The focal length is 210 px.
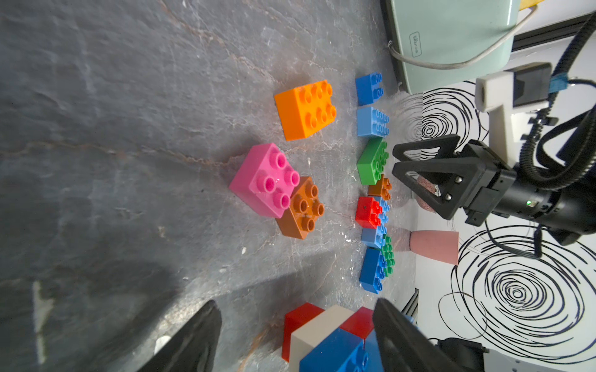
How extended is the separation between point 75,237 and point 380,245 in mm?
300

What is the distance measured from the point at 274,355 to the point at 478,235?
2.372 feet

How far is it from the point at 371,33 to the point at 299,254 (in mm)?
312

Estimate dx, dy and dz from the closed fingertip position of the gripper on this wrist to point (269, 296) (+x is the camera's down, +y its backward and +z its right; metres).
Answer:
(0.022, -0.054, -0.019)

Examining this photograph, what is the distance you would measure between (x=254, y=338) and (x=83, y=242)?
0.110 meters

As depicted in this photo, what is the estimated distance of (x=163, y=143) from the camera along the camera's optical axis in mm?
94

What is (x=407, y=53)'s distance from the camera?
35.8 cm

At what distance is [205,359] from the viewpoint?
81mm

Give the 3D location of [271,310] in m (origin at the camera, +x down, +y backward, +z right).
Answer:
(0.083, -0.151, -0.018)

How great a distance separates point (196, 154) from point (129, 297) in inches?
2.53

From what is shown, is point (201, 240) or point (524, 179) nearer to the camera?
point (201, 240)

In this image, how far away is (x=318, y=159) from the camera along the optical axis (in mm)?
199

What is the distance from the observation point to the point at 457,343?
1.283 ft

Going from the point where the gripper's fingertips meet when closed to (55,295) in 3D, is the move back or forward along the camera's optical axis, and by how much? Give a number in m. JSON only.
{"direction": "back", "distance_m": 0.026}

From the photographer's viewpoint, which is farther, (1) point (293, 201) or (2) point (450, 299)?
(2) point (450, 299)

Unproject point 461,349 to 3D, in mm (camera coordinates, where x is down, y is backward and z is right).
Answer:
(275, -377, 301)

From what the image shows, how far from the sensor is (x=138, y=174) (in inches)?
3.44

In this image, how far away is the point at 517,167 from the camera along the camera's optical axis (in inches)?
8.74

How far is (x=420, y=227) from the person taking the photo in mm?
696

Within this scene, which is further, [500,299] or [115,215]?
[500,299]

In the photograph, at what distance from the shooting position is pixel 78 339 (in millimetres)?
74

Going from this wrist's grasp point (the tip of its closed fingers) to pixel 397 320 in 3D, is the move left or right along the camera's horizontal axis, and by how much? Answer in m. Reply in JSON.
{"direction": "right", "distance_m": 0.037}

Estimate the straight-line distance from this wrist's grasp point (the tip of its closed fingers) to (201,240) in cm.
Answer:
5.7

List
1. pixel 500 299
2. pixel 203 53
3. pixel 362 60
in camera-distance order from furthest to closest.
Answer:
pixel 500 299, pixel 362 60, pixel 203 53

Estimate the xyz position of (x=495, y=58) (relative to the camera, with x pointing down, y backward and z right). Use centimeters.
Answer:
(-19.3, -32.9, 31.7)

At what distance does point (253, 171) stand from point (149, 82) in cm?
5.8

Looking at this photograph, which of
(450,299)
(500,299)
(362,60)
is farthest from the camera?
(450,299)
